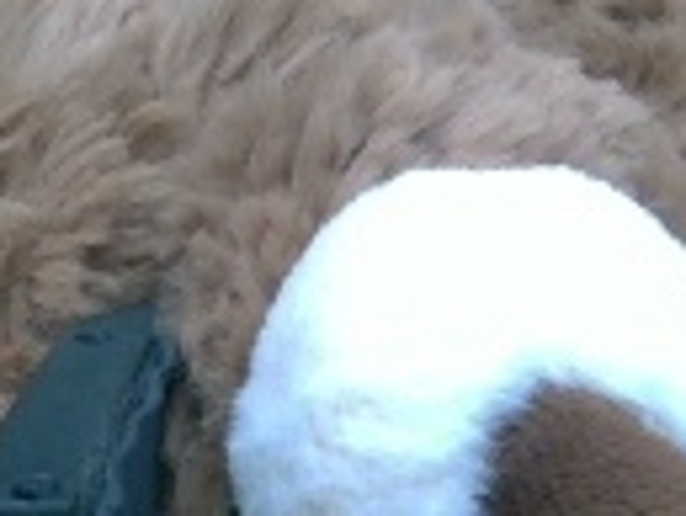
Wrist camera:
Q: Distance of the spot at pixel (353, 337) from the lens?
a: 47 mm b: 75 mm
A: b
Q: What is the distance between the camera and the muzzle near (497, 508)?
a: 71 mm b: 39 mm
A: a
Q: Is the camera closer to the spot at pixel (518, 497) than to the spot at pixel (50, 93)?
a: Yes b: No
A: a
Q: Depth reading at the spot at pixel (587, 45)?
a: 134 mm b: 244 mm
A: a
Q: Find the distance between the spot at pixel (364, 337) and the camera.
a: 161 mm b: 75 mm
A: b
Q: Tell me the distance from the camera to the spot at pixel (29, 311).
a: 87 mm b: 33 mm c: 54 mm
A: a
